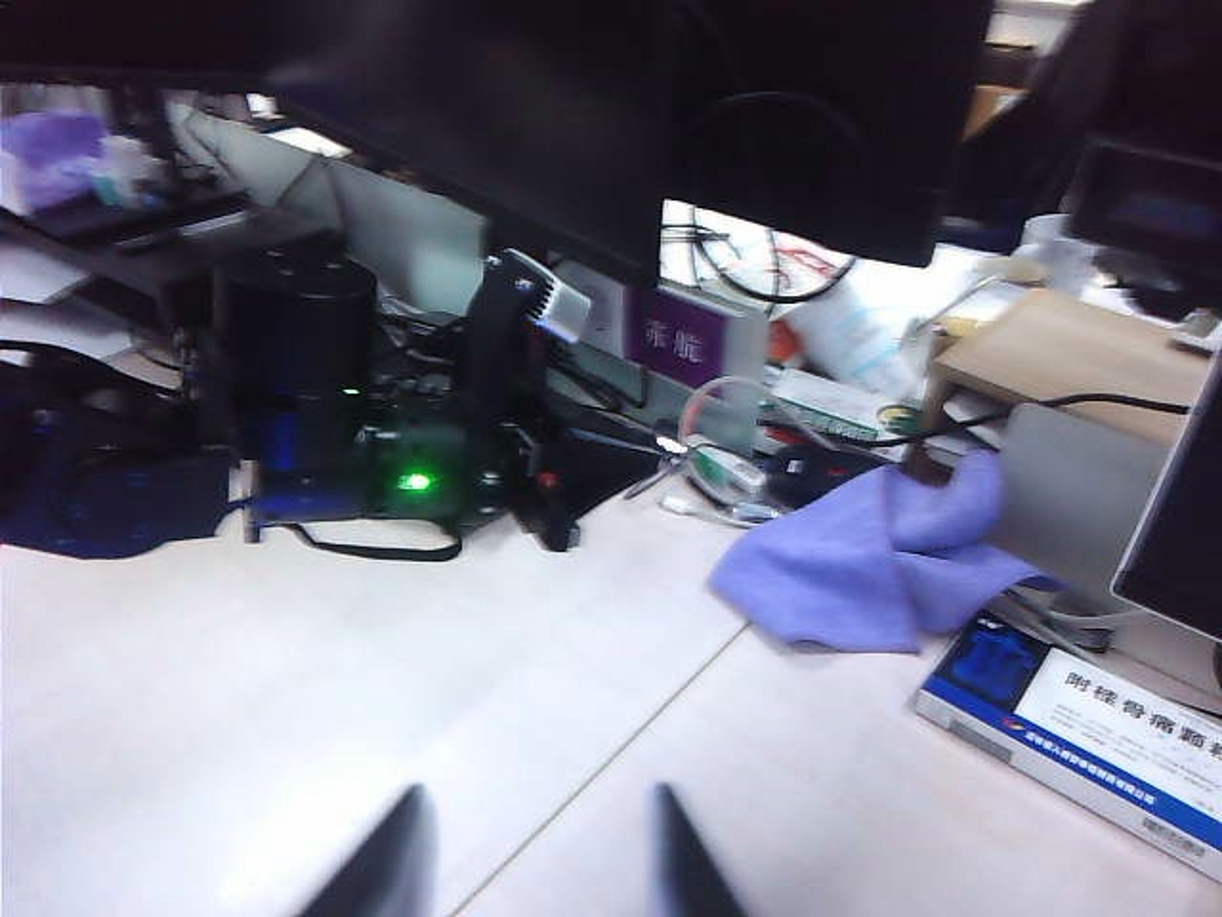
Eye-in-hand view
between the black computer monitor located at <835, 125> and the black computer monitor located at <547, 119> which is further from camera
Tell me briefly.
Farther: the black computer monitor located at <835, 125>
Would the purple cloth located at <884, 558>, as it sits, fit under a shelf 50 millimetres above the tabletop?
no
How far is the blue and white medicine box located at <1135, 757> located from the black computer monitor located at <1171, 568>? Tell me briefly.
Close to 197 millimetres.
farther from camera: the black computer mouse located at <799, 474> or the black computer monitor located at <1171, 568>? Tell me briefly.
Farther: the black computer mouse
